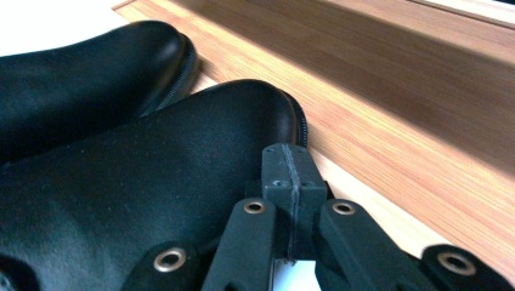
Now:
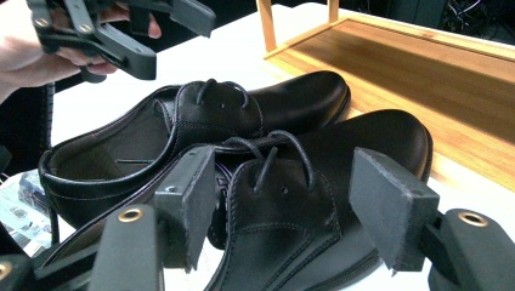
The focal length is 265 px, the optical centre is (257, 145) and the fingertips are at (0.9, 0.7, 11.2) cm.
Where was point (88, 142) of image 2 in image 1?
out of view
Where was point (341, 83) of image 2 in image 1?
[176, 38]
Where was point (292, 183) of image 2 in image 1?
out of view
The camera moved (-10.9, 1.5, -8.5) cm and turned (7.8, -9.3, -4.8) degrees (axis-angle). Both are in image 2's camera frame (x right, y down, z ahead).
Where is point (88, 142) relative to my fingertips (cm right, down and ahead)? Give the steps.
In image 1: out of view, so can't triangulate
Depth by eye: about 19.5 cm
Right of the camera: about -12.6 cm
Down from the camera: about -0.2 cm
Offset = (right, down, depth) - fingertips = (-12.6, -0.2, 19.5) - (0.9, 0.7, 11.2) = (-13.5, -0.9, 8.3) cm
If I closed now, would that point be between the fingertips? no
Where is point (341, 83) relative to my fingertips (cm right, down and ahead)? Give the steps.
In image 1: (176, 38)
Lens distortion: small
Corrected for the turn = (176, 38) rotated by (-7.8, 9.3, 4.8) degrees = (231, 77)
Shift in x = 231 - 341 = -110 px
Pixels from centre = 231 - 257 = -26 px
Depth = (focal length * move right - pixels from centre * move ahead) / shift = (265 * (-10.9) - (-26) * (-8.5)) / (-110) = (-2888.5 - 221) / (-110) = -3109.5 / (-110) = 28.3 cm
Right of the camera: about 9.1 cm
Down from the camera: about -6.7 cm
Offset = (right, down, depth) - fingertips = (9.1, -6.7, 28.3) - (0.9, 0.7, 11.2) = (8.2, -7.4, 17.1) cm
If I closed now, would that point be between the fingertips? no
